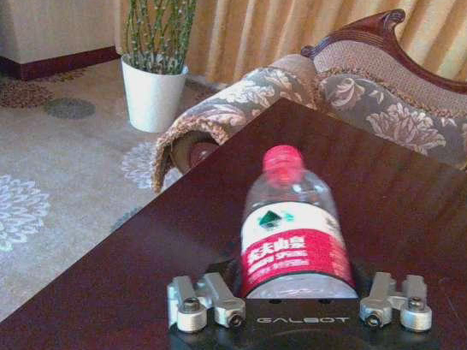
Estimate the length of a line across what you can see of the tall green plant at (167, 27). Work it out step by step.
Actual span ≈ 29.8 cm
Edges: (127, 24), (190, 29)
Apparent span = √((190 - 127)² + (29 - 24)²) = 63 px
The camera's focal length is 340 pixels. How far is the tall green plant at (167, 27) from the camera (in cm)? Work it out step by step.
Distance = focal length × actual span / apparent span = 340 × 29.8 / 63 = 160.8 cm
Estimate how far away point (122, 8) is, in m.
2.264
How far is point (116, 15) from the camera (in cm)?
229.4
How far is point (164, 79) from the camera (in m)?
1.650
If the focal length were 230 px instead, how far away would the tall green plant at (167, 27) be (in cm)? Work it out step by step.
Distance = focal length × actual span / apparent span = 230 × 29.8 / 63 = 108.8 cm
